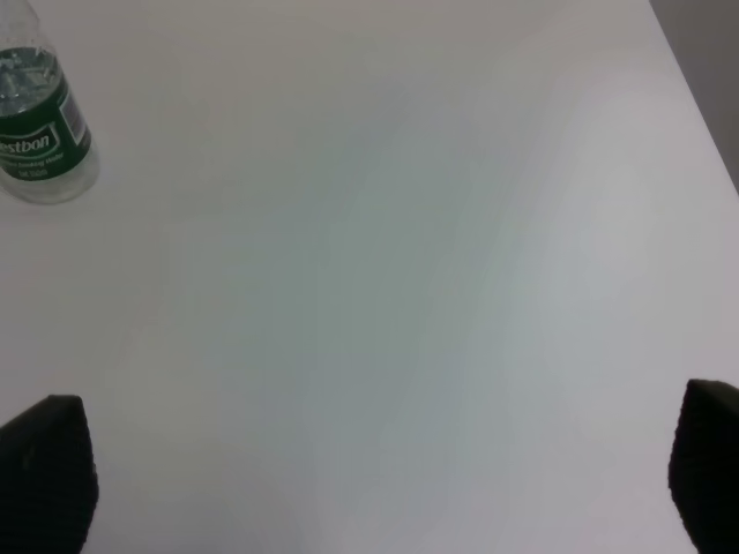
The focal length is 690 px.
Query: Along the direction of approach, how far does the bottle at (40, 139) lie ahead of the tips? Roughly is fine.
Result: ~25 cm.
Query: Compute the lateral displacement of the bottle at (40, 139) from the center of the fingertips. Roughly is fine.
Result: Left: 17 cm.
